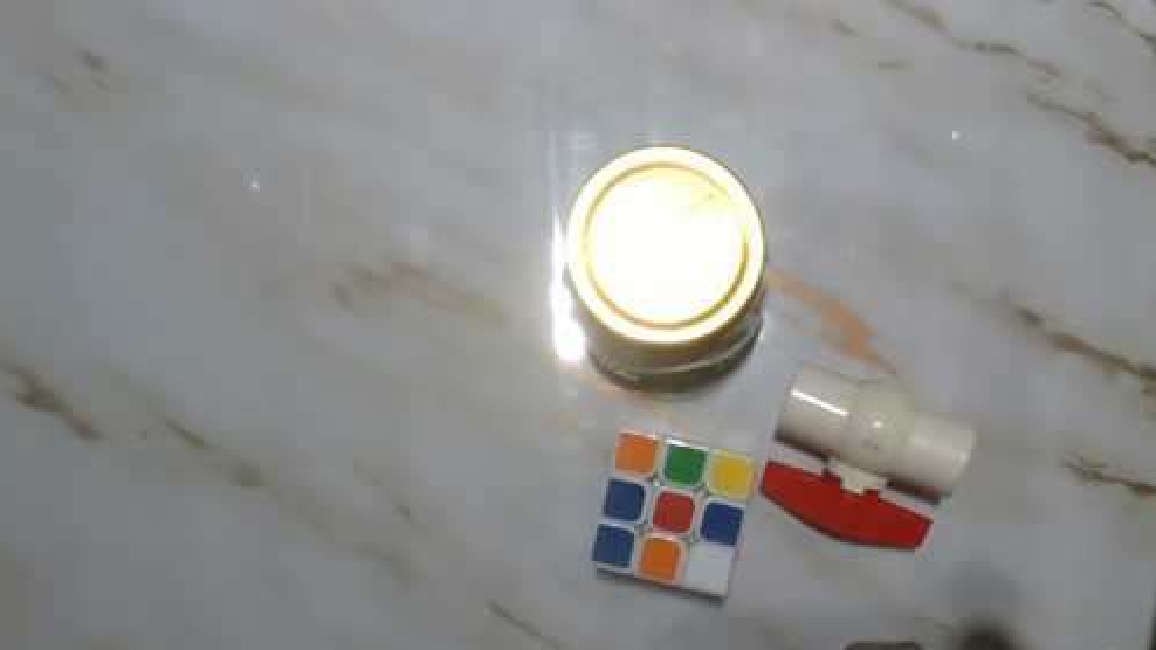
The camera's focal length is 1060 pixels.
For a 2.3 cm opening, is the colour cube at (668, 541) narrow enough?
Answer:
no
